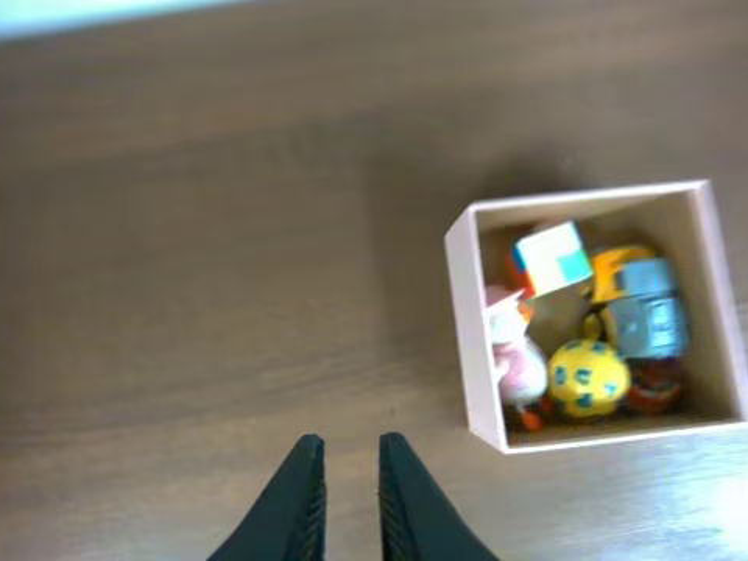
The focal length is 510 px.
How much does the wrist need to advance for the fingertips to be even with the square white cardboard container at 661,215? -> around 0.341 metres
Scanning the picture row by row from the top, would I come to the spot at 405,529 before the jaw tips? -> no
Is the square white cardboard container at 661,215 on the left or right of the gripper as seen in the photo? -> right
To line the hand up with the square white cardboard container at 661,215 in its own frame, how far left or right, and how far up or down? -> right 0.260 metres and down 0.067 metres
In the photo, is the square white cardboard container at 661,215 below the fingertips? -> no
